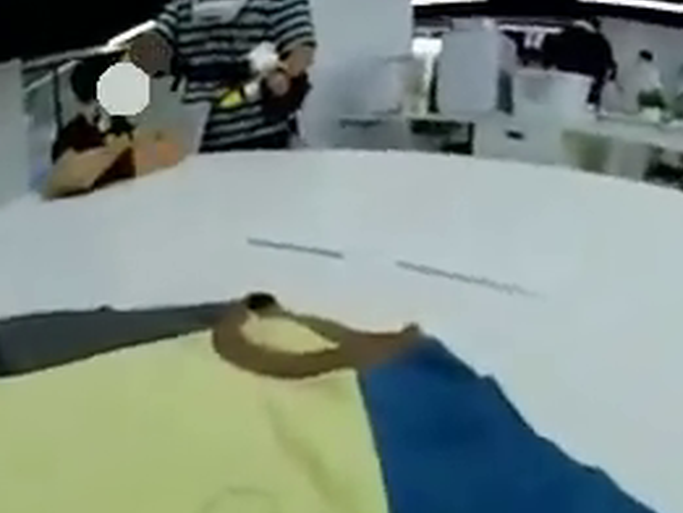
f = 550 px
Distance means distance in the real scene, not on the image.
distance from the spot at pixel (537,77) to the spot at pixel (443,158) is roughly 150.5 centimetres
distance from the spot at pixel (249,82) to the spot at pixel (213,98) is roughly 13.3 centimetres
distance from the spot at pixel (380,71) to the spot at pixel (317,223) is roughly 228.9 centimetres
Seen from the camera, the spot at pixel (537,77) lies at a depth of 226.8 centimetres.
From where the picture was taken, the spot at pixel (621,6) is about 546.2 centimetres away.
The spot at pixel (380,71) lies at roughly 269.4 centimetres from the camera.
